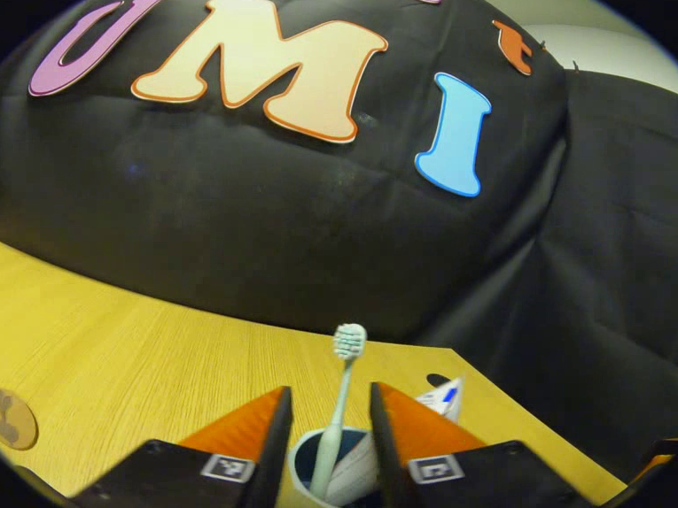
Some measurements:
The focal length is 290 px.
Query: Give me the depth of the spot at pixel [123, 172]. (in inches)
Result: 12.0 in
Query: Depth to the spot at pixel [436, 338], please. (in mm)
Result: 553 mm
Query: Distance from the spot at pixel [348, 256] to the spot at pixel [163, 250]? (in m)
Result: 0.283 m
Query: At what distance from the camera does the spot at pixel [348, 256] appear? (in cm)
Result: 44.3 cm
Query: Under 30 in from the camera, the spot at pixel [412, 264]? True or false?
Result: true
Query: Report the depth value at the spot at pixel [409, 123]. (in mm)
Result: 414 mm
